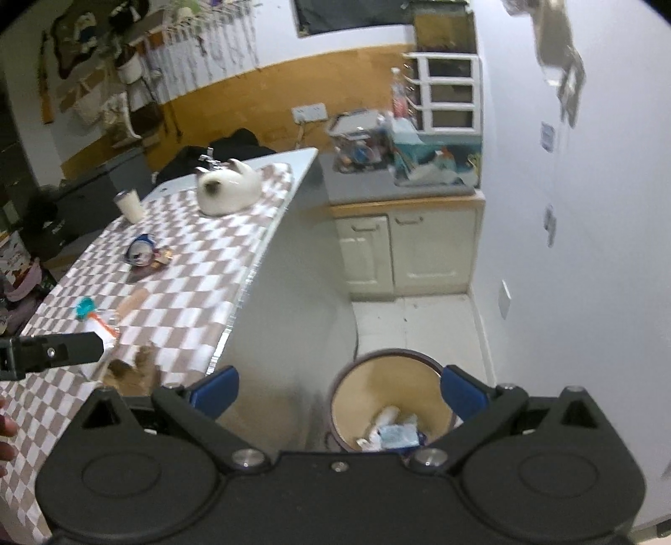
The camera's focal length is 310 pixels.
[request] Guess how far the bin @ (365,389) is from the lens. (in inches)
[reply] 26.5in
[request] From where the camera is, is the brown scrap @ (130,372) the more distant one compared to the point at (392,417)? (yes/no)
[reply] no
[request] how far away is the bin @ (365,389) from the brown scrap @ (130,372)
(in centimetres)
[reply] 48.8cm
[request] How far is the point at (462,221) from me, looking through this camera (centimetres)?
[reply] 111.9cm
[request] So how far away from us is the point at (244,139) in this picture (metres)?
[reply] 1.396m
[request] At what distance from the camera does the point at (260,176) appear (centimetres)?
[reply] 76.4cm
